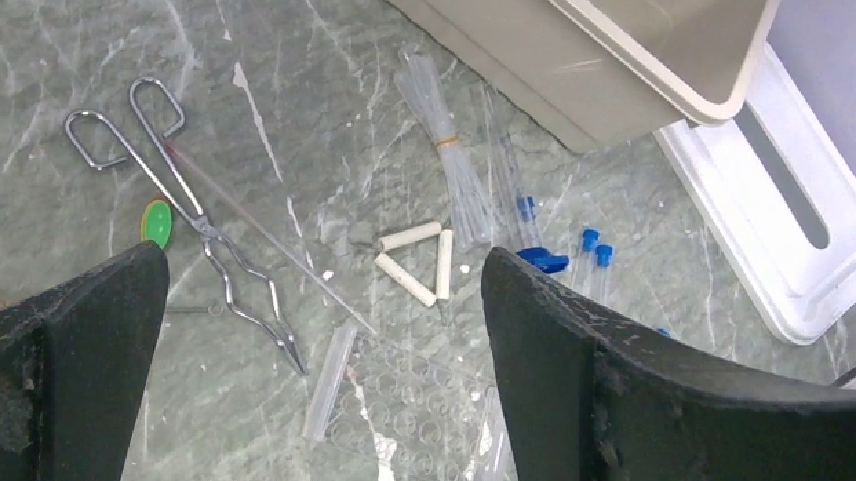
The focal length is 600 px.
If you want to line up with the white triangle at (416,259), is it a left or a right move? right
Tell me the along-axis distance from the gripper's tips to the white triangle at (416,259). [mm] 164
